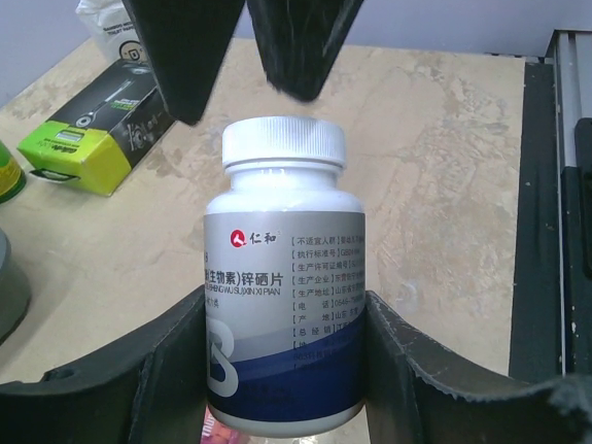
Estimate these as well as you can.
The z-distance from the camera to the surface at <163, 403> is 91 mm.
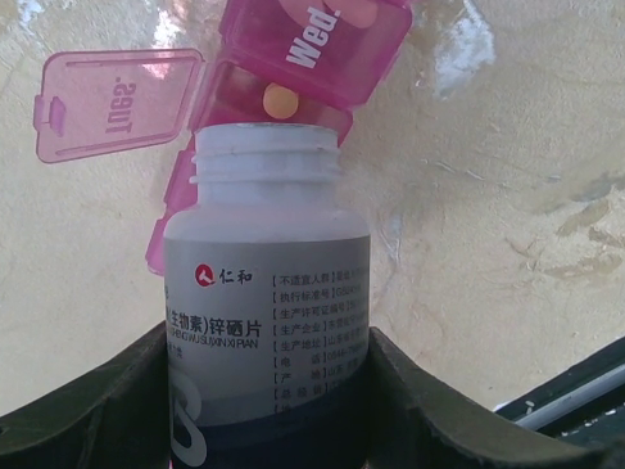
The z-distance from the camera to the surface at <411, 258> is 193 mm.
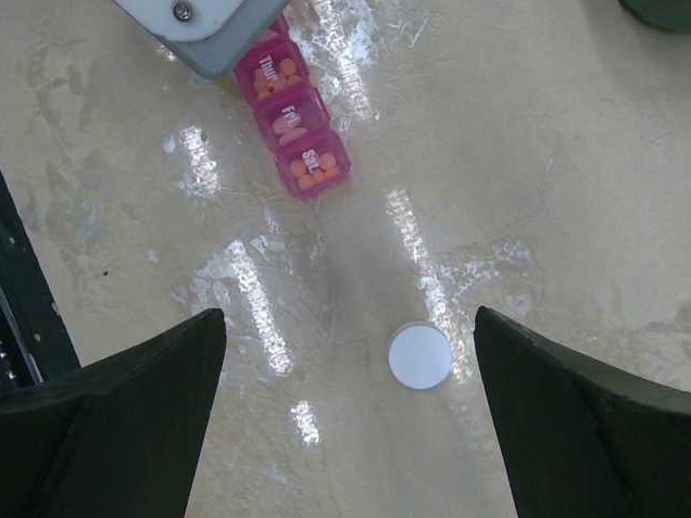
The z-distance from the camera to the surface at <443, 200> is 264 mm.
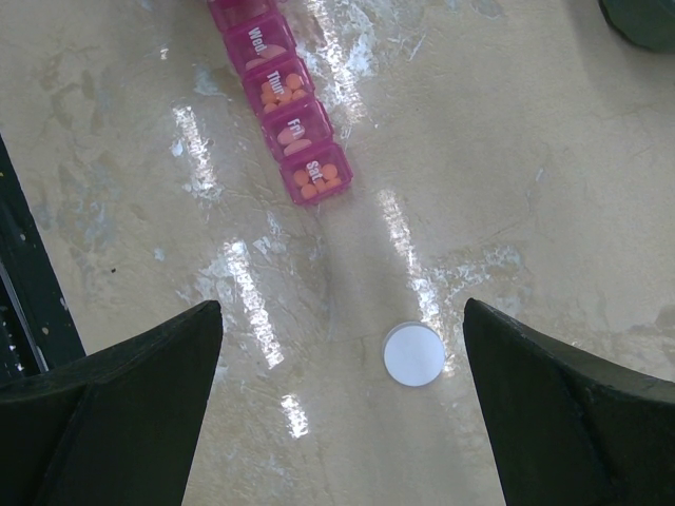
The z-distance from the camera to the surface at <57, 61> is 270 mm.
